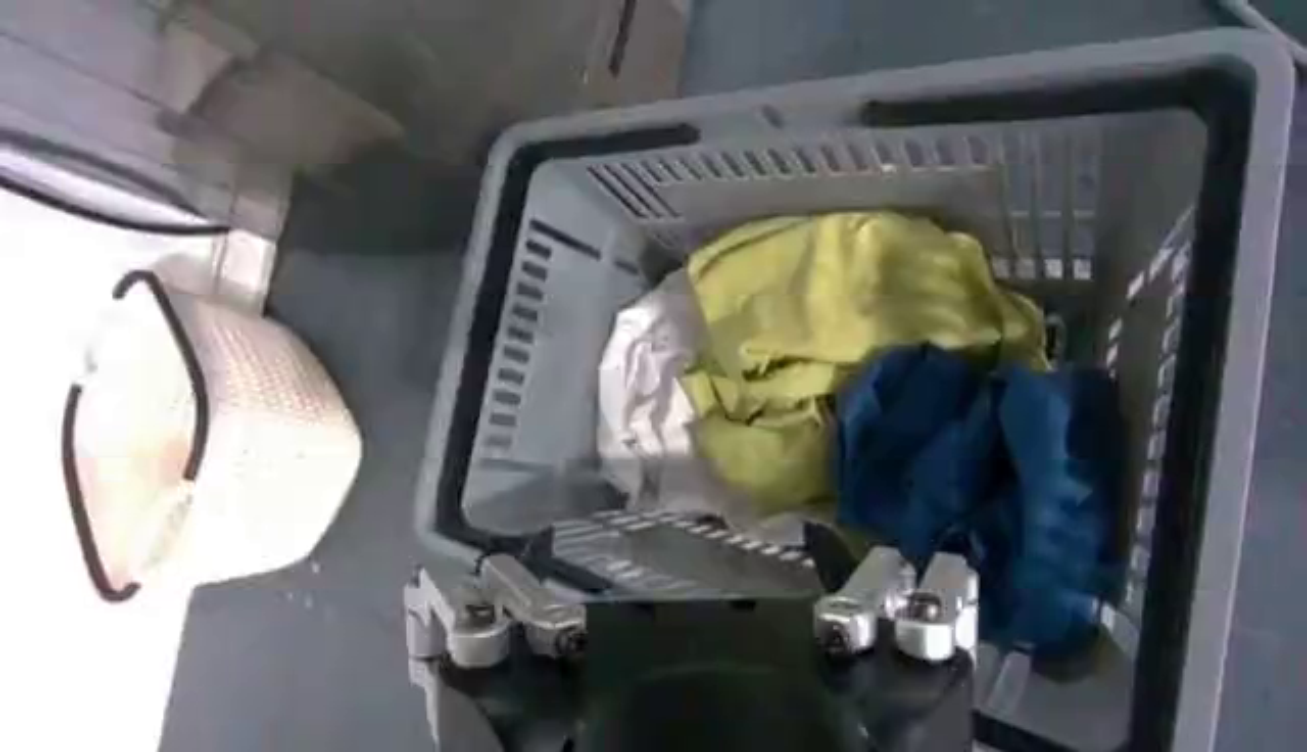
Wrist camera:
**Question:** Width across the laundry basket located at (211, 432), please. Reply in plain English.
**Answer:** The real-world width of the laundry basket located at (211, 432) is close to 29.4 cm.

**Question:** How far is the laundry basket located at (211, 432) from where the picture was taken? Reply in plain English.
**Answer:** Along the camera's viewing axis, the laundry basket located at (211, 432) is 59.2 cm out.

